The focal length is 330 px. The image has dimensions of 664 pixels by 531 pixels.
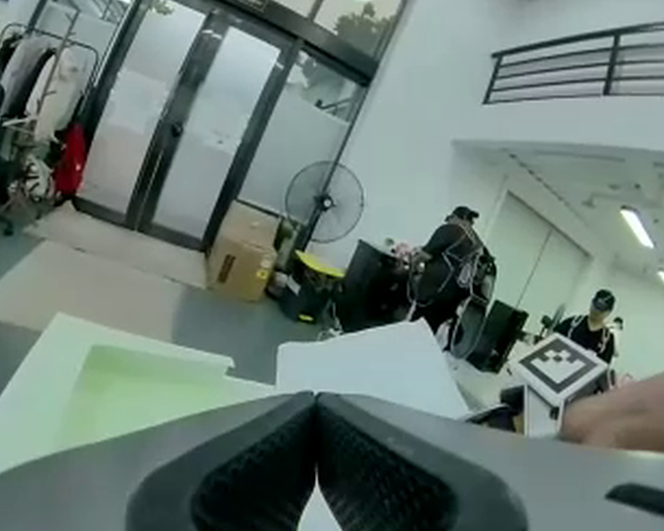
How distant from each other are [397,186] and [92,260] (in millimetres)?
3046

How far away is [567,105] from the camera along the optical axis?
8.185 ft

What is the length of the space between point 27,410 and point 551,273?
6.505m

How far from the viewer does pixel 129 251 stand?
2490 millimetres

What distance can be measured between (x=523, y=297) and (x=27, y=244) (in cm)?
628.1

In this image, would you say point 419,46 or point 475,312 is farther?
point 419,46

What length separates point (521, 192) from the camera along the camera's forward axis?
4354 mm

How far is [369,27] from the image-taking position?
3156mm

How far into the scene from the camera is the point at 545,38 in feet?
9.711

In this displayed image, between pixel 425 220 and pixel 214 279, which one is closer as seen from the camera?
pixel 214 279

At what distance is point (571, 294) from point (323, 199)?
550.7 centimetres

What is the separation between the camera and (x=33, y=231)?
189.4 centimetres

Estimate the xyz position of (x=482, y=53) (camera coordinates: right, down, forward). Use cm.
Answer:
(191.1, -259.0, 344.2)

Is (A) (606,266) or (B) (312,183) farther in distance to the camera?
(A) (606,266)

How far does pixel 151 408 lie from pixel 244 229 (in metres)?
2.612

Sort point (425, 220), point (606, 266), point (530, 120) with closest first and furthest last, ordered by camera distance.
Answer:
1. point (530, 120)
2. point (425, 220)
3. point (606, 266)

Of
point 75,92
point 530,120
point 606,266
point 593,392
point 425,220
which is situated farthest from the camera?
point 606,266

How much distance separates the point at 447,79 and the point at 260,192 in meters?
2.531

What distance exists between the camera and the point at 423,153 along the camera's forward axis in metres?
3.586

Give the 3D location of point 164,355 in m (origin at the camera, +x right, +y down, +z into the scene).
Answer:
(-0.211, 0.118, 0.384)

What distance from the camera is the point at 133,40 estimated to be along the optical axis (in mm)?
2377

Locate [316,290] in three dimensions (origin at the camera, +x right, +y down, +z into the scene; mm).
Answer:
(-123, 208, 2705)

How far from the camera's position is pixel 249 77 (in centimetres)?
290.2
